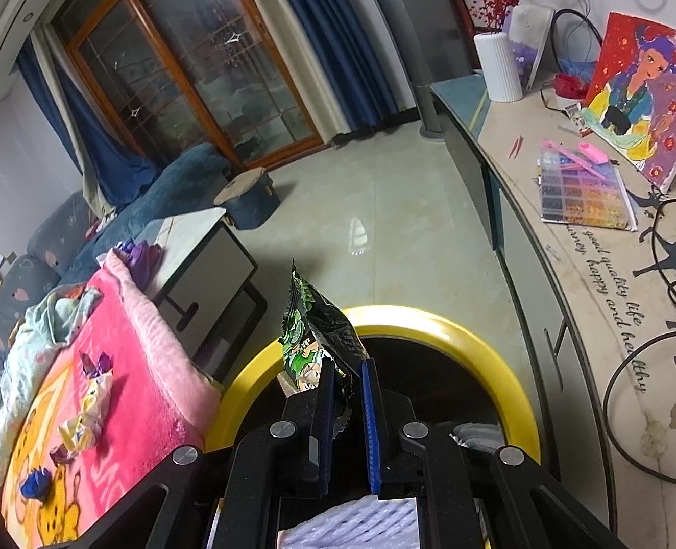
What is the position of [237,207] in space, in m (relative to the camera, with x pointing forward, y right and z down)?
(1.591, -0.538, -0.360)

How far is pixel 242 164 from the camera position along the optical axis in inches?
96.04

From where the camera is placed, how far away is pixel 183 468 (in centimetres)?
5.8

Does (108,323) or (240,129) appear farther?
(240,129)

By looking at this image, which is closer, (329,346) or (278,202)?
(329,346)

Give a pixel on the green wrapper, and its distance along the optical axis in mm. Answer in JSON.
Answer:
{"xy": [312, 337], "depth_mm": 132}

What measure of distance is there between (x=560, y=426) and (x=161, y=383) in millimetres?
521

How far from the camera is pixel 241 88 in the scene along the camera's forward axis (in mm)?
2033

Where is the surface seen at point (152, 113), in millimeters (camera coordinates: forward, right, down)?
(2109, -1605, -1412)

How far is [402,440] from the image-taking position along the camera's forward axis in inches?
2.87

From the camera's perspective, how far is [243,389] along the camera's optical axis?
27.3 cm

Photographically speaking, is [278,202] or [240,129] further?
[240,129]

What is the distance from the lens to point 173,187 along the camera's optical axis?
5.691 ft

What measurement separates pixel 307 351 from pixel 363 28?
2.02m

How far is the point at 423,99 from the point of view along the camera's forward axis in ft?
4.75

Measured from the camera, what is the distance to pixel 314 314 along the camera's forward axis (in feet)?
0.46

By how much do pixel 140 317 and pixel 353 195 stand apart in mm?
1270

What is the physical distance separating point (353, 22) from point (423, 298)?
1.61 m
